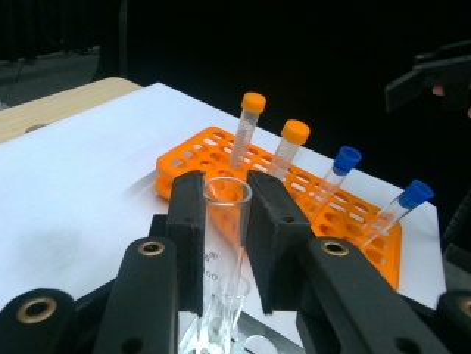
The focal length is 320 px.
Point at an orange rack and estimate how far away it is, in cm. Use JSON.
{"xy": [202, 154], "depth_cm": 35.5}
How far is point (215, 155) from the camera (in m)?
0.363
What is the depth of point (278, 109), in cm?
119.2
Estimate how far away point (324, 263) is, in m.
0.065
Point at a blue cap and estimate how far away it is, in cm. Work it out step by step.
Pixel: (418, 193)
Endpoints: (404, 207), (425, 185)
Apparent size = √((425 − 404)² + (207 − 185)²) = 30 px
Real size ≈ 2.3 cm
Depth = focal length × real size ÷ apparent size = 320 × 2.3 ÷ 30 = 24.5 cm
